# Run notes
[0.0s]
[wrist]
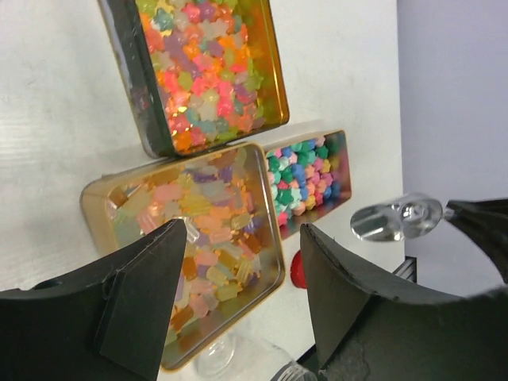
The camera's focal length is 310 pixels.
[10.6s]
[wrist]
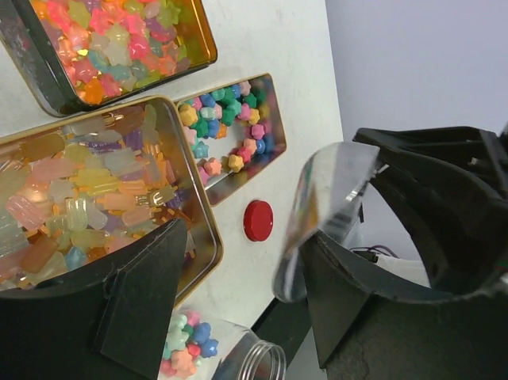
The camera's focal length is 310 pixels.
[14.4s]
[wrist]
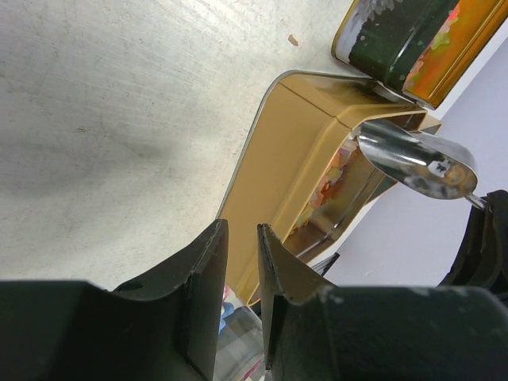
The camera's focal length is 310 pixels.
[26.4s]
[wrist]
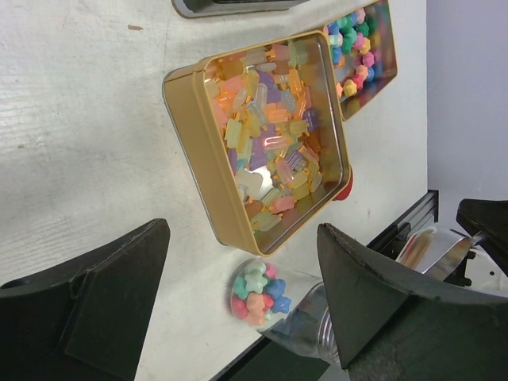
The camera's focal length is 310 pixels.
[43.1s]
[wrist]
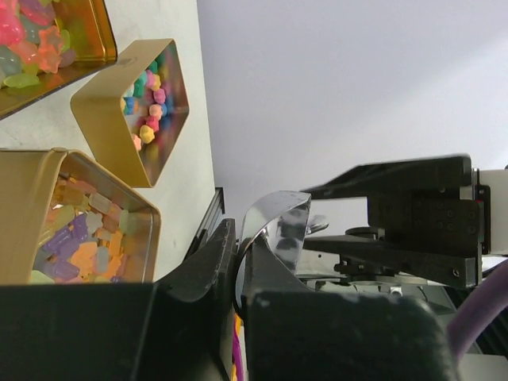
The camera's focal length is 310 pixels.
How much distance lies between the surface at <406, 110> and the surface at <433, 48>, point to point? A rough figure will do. Just about 151 millimetres.
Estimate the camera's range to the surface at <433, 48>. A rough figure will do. Looks like 723 millimetres.
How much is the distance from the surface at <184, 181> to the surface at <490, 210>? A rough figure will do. 509 millimetres
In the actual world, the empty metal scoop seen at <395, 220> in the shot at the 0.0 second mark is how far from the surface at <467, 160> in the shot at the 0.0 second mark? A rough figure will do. About 486 millimetres apart.
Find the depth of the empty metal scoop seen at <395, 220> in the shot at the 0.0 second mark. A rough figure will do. Approximately 385 millimetres.
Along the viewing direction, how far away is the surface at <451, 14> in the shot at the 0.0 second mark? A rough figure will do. 686 millimetres, roughly.
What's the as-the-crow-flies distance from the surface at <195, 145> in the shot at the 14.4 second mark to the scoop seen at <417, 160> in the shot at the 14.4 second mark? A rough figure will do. Best guess: 150 millimetres.
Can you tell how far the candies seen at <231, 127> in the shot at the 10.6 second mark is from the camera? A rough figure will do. 432 millimetres or so.
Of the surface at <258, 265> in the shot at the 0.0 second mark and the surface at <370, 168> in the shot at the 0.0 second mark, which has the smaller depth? The surface at <258, 265> in the shot at the 0.0 second mark is nearer.
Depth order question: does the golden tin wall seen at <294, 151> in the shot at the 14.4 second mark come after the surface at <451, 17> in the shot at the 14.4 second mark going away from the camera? no
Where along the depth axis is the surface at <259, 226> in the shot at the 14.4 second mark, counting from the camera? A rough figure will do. 133 millimetres.
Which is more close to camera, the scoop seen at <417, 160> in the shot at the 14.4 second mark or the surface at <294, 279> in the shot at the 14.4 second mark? The surface at <294, 279> in the shot at the 14.4 second mark, it seems.
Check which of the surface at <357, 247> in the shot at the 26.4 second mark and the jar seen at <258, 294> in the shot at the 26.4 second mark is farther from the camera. The jar seen at <258, 294> in the shot at the 26.4 second mark is the farther one.
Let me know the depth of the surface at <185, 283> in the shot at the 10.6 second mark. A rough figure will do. Around 316 millimetres.
